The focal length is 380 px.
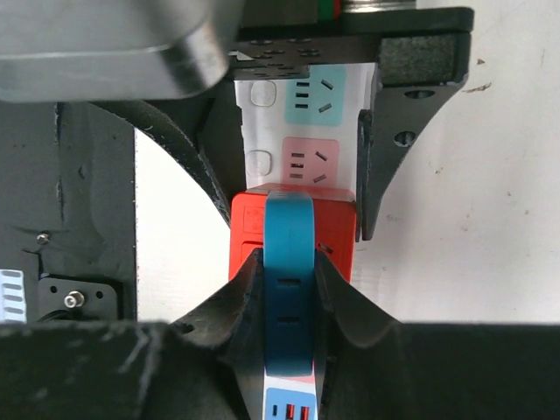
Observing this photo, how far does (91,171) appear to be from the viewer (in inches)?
11.25

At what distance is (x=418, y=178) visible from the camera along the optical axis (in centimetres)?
24.4

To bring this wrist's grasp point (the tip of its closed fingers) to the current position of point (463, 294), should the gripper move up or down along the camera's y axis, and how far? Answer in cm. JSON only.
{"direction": "down", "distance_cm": 3.8}

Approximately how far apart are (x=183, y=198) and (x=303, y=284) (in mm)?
173

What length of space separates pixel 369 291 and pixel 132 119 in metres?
0.19

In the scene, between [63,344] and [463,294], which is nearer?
[63,344]

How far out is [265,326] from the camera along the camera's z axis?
124 millimetres

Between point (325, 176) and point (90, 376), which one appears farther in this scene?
point (325, 176)

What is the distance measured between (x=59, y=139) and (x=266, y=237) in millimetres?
235

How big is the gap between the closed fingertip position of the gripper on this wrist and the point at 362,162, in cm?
4.8

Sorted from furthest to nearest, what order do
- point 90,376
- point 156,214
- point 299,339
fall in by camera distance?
point 156,214
point 299,339
point 90,376

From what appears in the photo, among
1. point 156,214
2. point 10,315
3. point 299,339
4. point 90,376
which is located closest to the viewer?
point 90,376

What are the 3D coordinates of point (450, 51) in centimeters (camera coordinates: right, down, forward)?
(4.2, -3.9, 9.1)

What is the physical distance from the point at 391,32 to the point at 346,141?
127 millimetres

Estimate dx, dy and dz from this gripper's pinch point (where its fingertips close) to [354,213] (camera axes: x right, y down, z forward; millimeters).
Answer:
(30, -17, 23)

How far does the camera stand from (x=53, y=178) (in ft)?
0.96

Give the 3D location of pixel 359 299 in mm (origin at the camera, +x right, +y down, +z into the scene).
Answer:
(20, 23, 94)

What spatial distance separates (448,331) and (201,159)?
13.6 cm

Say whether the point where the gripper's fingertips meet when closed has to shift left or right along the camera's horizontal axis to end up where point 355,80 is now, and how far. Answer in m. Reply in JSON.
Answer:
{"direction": "right", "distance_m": 0.039}

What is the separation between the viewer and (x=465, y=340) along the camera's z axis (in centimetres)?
3.3

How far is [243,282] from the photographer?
0.11 m

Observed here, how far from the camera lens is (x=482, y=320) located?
251 millimetres

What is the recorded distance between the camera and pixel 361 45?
105 millimetres

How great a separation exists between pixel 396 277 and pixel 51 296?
0.27m

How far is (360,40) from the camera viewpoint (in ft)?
0.33

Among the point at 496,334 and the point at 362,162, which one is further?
the point at 362,162

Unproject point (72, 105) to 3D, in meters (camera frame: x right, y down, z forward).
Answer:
(-0.152, -0.077, 0.282)
